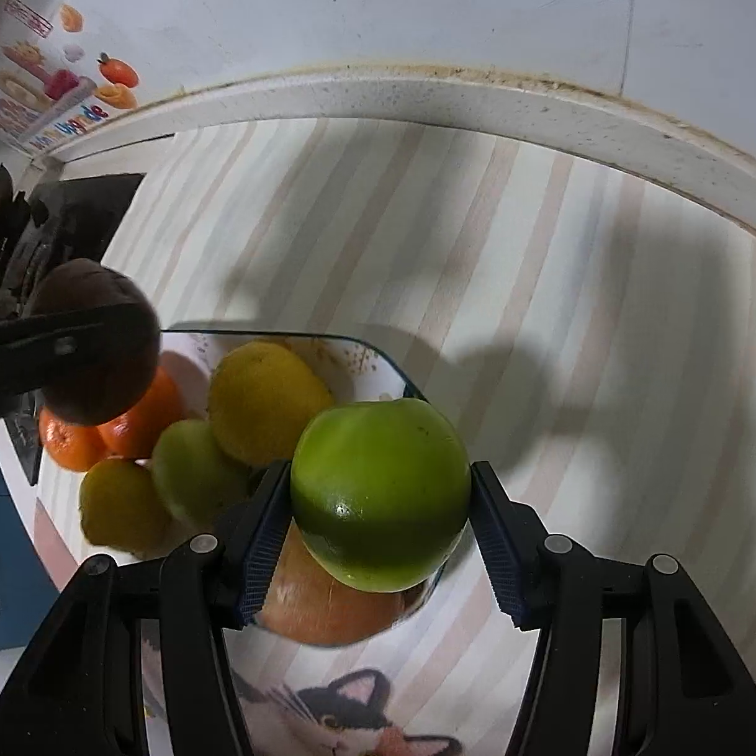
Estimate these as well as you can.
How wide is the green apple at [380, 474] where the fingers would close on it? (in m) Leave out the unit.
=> 0.047
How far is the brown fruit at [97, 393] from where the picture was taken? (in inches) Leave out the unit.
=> 4.1
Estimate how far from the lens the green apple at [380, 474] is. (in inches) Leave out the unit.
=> 3.5
